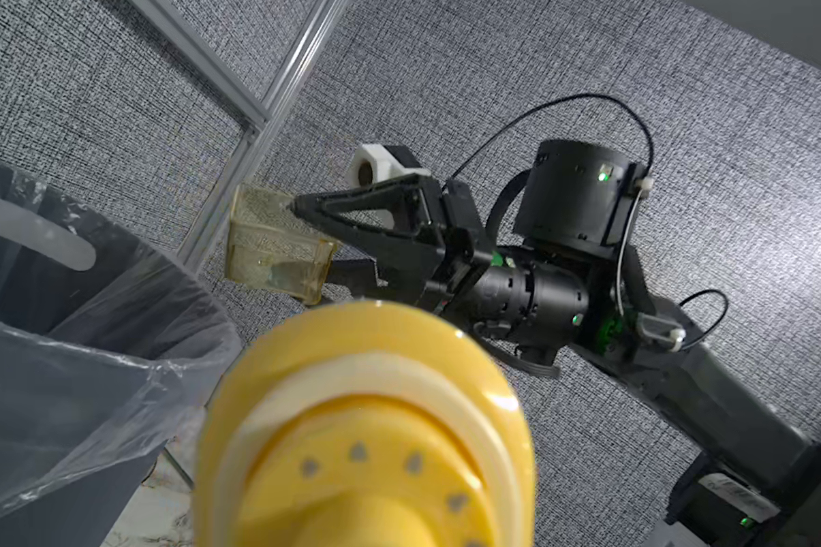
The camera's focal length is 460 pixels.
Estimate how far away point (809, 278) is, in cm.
62.5
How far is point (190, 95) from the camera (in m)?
0.666
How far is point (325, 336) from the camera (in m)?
0.065
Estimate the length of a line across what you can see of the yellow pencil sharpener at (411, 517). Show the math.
Physical span ~ 4.7 cm
Opposite edges: (194, 518), (531, 517)
Span in pixels = sqrt((531 - 194)**2 + (518 - 517)**2) = 337 px
